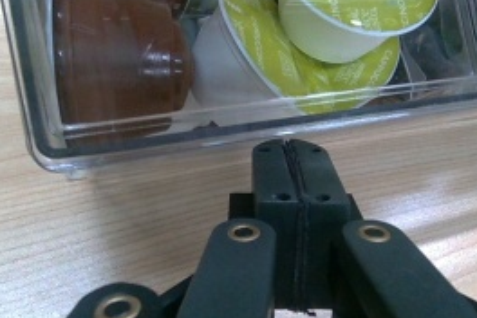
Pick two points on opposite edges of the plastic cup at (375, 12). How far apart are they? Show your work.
Actual size ≈ 4.5 cm
Edges: (280, 12), (430, 12)
Size in the image = 430 - 280 = 150 px
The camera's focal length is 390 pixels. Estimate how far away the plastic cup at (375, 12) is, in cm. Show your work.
Depth = focal length × actual size / size in the image = 390 × 4.5 / 150 = 11.7 cm
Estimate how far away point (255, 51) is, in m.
0.105
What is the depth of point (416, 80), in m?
0.148
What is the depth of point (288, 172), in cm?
10.3
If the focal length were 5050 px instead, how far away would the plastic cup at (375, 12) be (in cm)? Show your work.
Depth = focal length × actual size / size in the image = 5050 × 4.5 / 150 = 151.5 cm
